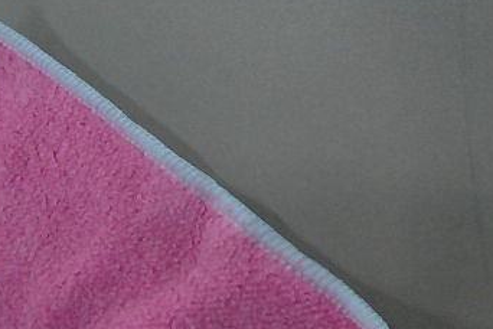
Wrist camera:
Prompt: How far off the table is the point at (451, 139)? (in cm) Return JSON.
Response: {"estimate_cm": 0.0}

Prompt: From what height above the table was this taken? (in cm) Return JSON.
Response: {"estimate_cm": 19.0}

